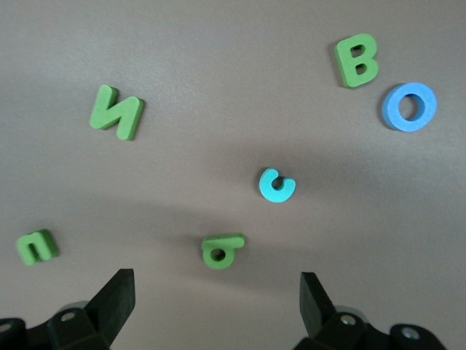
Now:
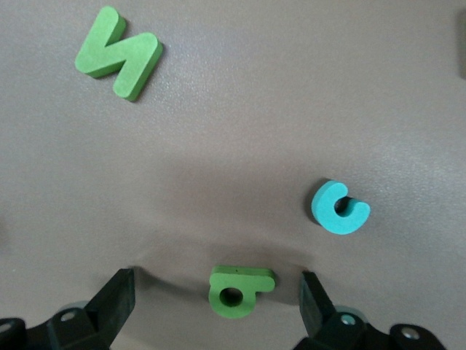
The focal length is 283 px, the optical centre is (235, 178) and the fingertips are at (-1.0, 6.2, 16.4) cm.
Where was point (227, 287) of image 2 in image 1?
[214, 249]
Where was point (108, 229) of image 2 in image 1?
[131, 225]
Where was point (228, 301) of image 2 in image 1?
[216, 257]
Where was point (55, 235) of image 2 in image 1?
[97, 235]
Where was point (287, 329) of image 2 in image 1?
[260, 270]
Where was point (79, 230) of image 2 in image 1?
[112, 229]
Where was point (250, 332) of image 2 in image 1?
[236, 276]
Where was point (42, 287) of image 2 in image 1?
[94, 271]
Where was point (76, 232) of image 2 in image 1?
[110, 230]
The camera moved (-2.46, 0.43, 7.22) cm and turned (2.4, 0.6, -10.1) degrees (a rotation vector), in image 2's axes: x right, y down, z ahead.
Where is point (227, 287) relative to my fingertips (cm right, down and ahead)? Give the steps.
In image 1: (214, 249)
Lens distortion: small
With the camera's turn undone = (214, 249) rotated by (-2.4, -0.6, 10.1) degrees = (197, 257)
Disparity in x = 197 - 227 = -30 px
Pixels from centre = 197 - 235 = -38 px
Depth = (focal length · move right - pixels from centre · move ahead) / disparity = (283 · (-2.46) - (-38) · 7.22) / (-30) = (-696.18 - (-274.36)) / (-30) = -421.82 / (-30) = 14.1 cm
Right of the camera = (x - centre x) · depth / focal length = (227 - 235) · 14.1 / 283 = -0.4 cm
Down from the camera = (y - centre y) · depth / focal length = (287 - 178) · 14.1 / 283 = 5.4 cm
Offset = (right, down, depth) - fingertips = (-0.4, 5.4, 14.1) - (-1.0, 6.2, 16.4) = (0.6, -0.8, -2.3) cm
Between the fingers? yes
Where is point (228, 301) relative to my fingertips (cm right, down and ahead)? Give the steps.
In image 1: (216, 257)
Lens distortion: small
With the camera's turn undone = (216, 257) rotated by (-2.4, -0.6, 10.1) degrees = (198, 265)
Disparity in y = 265 - 301 = -36 px
Pixels from centre = 265 - 178 = 87 px
Depth = (focal length · move down - pixels from centre · move ahead) / disparity = (283 · 0.43 - 87 · 7.22) / (-36) = (121.69 - 628.14) / (-36) = -506.45 / (-36) = 14.1 cm
Right of the camera = (x - centre x) · depth / focal length = (228 - 235) · 14.1 / 283 = -0.3 cm
Down from the camera = (y - centre y) · depth / focal length = (301 - 178) · 14.1 / 283 = 6.1 cm
Offset = (right, down, depth) - fingertips = (-0.3, 6.1, 14.1) - (-1.0, 6.2, 16.4) = (0.7, -0.1, -2.3) cm
Between the fingers? yes
